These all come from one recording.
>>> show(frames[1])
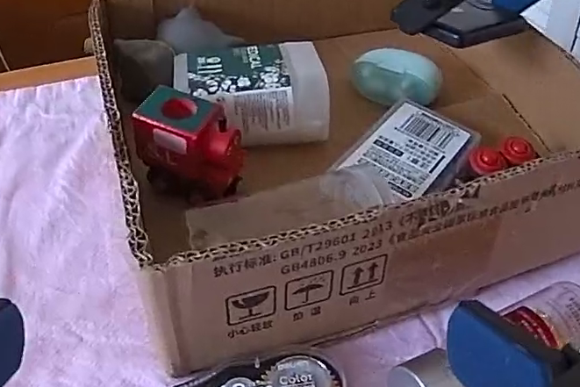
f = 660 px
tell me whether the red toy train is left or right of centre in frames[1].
left
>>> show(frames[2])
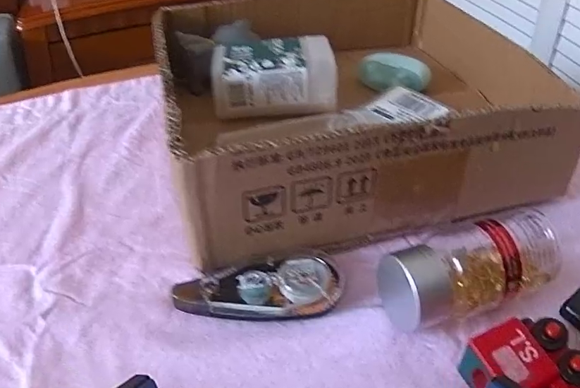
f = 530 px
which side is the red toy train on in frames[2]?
right
